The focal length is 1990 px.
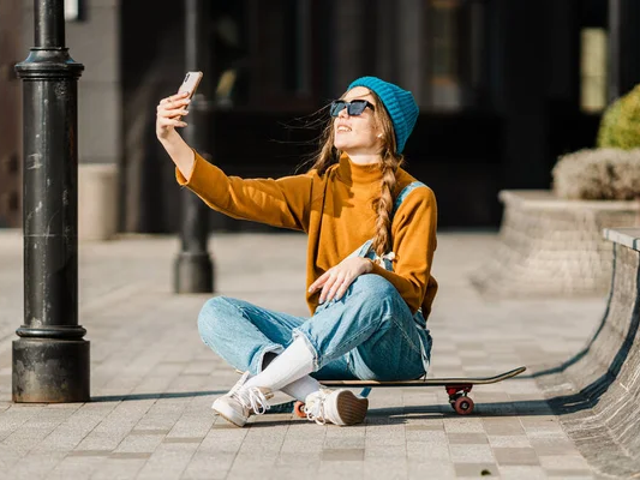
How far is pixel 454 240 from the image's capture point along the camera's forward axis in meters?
24.7

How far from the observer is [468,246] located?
2349 centimetres

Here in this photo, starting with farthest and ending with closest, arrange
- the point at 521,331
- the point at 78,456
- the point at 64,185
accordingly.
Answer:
the point at 521,331
the point at 64,185
the point at 78,456

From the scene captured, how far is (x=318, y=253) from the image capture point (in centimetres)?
834

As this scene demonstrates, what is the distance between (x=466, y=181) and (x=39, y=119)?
17.9m

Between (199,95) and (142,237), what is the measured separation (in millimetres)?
10079

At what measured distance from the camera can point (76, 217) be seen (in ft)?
30.0

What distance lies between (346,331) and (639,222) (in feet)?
26.3

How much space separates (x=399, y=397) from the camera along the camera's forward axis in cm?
937

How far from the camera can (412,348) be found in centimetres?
823

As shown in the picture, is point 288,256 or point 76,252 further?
point 288,256

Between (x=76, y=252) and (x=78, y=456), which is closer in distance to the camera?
(x=78, y=456)

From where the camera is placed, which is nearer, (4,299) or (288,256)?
(4,299)

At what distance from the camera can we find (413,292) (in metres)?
8.09

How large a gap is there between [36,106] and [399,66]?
17.3m

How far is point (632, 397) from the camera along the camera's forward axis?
27.0ft

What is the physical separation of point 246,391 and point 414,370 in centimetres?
72

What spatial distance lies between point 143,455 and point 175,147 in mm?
1274

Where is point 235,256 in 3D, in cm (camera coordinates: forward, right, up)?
(2197, -93, -18)

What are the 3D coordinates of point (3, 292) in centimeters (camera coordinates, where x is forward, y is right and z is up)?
(1689, -269, -44)

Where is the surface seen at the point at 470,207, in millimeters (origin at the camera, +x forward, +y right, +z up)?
(26806, 2024, 445)

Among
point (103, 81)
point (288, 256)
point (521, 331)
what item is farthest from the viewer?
point (103, 81)

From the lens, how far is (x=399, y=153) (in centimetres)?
846
